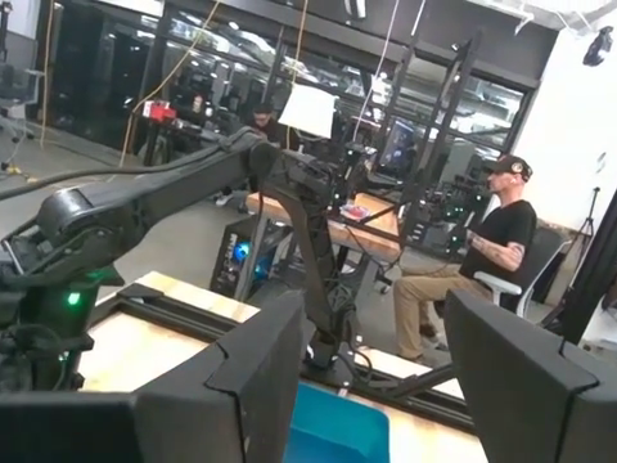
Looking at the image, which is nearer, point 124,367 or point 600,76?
point 124,367

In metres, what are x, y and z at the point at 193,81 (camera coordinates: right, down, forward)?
(-1.247, -1.638, 4.667)

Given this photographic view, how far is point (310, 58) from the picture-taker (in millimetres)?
4429

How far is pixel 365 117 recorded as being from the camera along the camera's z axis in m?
3.97

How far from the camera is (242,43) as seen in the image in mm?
4532

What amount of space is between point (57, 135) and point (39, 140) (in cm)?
33.4

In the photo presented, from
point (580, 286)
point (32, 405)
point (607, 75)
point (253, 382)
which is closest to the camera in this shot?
point (32, 405)

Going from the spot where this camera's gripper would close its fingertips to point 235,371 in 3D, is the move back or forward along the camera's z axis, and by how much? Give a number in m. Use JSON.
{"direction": "back", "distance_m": 0.044}

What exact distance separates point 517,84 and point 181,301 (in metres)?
4.62

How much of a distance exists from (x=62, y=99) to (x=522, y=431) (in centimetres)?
587.2

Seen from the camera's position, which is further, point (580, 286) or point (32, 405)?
point (580, 286)

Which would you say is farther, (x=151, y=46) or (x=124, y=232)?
(x=151, y=46)

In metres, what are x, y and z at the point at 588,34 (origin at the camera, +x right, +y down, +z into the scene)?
(2.975, -2.103, 4.174)

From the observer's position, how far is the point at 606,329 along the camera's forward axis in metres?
4.38

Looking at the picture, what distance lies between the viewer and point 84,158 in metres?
4.95

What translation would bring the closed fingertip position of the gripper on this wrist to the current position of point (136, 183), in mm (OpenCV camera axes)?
(-190, -68, 324)

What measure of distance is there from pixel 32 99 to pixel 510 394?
565.2cm

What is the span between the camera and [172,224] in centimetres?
416.7

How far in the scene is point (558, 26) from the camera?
418.5 centimetres

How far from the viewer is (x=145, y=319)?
78.5 centimetres

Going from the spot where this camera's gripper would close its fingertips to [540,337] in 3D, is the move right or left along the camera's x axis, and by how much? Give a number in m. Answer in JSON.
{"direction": "right", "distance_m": 0.023}

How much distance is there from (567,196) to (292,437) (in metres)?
4.85

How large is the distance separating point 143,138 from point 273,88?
1.58 m

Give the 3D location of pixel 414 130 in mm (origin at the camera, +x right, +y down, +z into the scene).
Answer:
(962, -911, 3700)

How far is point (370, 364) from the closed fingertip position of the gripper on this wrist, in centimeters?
72.5

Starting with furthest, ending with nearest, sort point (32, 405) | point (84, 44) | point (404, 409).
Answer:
point (84, 44) > point (404, 409) > point (32, 405)

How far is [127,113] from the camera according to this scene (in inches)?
191.75
